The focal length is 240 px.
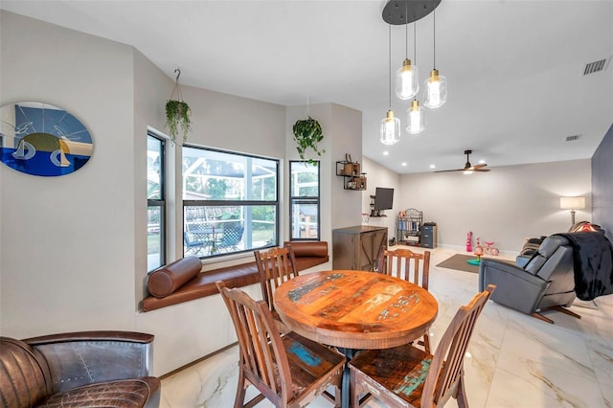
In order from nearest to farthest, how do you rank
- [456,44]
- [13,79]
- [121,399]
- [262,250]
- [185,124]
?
[121,399] < [13,79] < [456,44] < [185,124] < [262,250]

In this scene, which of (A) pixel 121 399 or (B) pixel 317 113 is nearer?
(A) pixel 121 399

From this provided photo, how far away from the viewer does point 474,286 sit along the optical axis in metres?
4.08

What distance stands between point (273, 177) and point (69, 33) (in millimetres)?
2291

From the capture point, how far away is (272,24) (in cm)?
176

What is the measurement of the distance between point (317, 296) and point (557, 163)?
25.7 ft

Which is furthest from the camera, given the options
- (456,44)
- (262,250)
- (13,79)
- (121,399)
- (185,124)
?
(262,250)

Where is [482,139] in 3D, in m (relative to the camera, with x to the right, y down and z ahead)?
(3.52, -1.30, 4.75)

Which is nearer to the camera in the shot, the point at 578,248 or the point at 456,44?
the point at 456,44

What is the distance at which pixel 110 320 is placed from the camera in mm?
1811

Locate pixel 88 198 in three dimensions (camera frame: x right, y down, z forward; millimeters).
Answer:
(-1608, -39, 1750)

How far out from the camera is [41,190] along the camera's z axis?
1.62 metres

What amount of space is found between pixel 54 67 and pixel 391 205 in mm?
5896

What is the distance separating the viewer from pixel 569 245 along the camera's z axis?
2.74m

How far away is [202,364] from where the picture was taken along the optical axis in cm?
213

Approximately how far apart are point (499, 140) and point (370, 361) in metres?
5.35

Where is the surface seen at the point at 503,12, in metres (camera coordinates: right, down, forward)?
(1.40, -1.36, 1.68)

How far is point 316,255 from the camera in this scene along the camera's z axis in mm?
3080

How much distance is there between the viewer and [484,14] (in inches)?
66.6

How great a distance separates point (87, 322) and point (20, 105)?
1.55 m

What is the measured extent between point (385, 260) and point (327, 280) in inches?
28.3

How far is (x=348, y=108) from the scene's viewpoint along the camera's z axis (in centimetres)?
349

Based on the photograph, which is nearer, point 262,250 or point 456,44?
point 456,44
